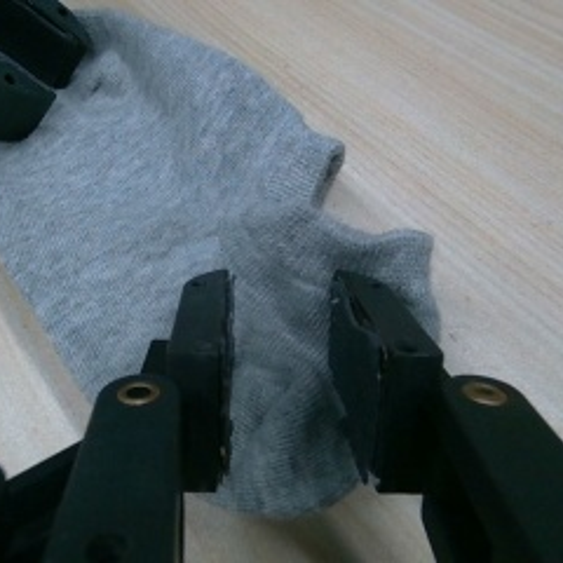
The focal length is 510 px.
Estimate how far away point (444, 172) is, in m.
0.137
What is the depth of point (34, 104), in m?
0.137
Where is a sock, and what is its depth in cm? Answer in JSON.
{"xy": [153, 177], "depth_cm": 12.8}
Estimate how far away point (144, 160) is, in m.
0.132
